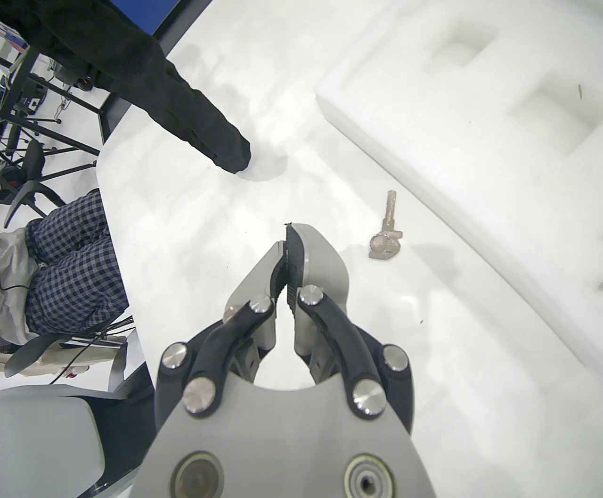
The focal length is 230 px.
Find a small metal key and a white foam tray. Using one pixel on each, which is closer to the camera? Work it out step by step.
Small metal key: at (384, 244), depth ≈ 20.0 cm
White foam tray: at (478, 103), depth ≈ 15.3 cm
Depths: 15.3 < 20.0
Answer: white foam tray
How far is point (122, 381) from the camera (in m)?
0.724
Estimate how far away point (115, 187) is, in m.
0.425
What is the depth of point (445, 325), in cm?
17.1
